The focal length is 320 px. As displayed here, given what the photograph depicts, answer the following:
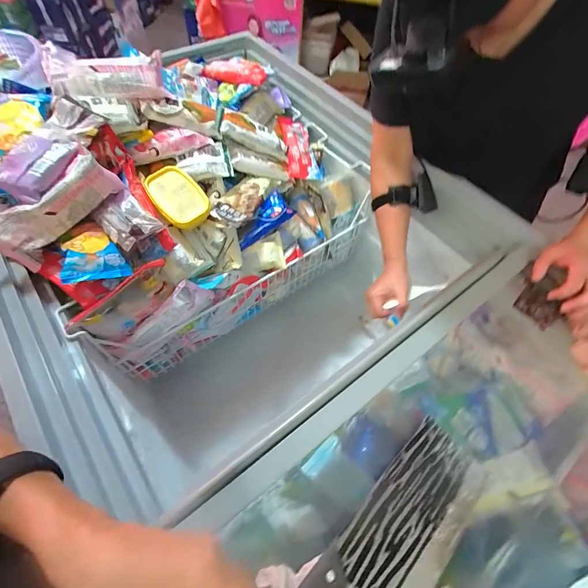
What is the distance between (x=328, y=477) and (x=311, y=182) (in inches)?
22.84

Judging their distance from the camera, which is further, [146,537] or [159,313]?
[159,313]

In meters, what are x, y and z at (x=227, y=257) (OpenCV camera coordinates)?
(-0.125, -0.068, 0.615)

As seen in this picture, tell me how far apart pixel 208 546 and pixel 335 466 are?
1.020ft

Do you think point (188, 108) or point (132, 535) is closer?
point (132, 535)

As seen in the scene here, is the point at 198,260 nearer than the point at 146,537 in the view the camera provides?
No

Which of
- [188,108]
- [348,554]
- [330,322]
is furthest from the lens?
[330,322]

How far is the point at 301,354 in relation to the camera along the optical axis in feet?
3.44

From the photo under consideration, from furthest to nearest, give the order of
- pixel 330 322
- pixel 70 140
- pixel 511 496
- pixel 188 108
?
1. pixel 330 322
2. pixel 188 108
3. pixel 70 140
4. pixel 511 496

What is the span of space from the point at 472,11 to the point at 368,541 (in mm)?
523

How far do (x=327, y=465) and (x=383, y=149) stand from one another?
0.54 metres

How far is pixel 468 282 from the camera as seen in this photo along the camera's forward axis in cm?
50.8

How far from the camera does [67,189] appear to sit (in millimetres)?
484

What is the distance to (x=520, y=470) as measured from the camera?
461mm

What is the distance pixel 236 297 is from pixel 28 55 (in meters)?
0.76

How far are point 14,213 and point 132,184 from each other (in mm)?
174

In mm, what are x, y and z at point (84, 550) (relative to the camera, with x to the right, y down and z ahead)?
(-132, 162, 204)

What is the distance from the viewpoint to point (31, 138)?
0.49 meters

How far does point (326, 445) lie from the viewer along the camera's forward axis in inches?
19.59

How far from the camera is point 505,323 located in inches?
22.99

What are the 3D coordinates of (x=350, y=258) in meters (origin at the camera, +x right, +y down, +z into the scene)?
(0.155, -0.097, 0.886)

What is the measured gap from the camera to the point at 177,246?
58.1 cm

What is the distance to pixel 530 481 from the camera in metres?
0.45
